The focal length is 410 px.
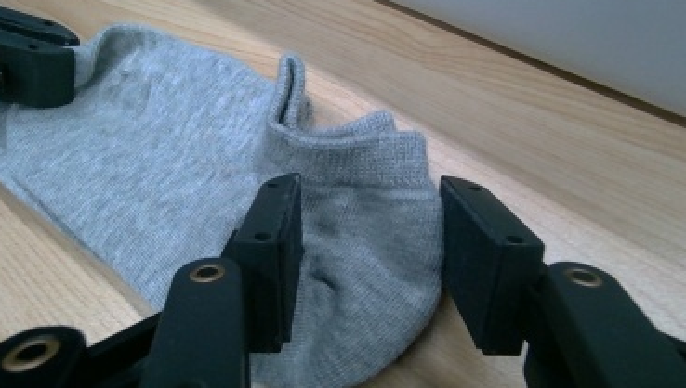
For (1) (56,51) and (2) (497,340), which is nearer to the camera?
(2) (497,340)

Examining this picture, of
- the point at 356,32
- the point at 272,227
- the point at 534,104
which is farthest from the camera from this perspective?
the point at 356,32

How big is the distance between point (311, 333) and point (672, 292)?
85mm

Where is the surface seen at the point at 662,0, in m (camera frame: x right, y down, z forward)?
(0.076, -0.046, 0.097)

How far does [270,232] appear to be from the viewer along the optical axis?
7.1 centimetres

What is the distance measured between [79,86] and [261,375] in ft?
0.434

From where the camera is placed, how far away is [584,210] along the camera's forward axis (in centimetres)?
10.9

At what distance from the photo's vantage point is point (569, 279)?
0.065 meters

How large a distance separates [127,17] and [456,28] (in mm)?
155

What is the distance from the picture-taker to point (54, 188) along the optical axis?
0.123 meters

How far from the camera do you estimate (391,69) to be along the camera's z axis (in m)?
0.148

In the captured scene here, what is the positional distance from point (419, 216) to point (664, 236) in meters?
0.066

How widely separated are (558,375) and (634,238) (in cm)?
6.2

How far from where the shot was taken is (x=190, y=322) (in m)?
0.056

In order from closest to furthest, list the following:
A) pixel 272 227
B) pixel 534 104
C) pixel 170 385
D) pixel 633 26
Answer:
pixel 170 385
pixel 272 227
pixel 633 26
pixel 534 104

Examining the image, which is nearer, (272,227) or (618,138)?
(272,227)

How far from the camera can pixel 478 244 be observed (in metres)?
0.074

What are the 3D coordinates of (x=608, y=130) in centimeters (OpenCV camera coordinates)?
(7.9, -1.9, 12.1)

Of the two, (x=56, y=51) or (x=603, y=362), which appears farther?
(x=56, y=51)

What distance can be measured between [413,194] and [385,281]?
0.020 meters

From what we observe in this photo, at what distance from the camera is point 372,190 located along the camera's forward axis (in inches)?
3.72

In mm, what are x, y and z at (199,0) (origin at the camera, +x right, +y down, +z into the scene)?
(-68, -92, 191)

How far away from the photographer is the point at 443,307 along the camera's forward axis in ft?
0.293
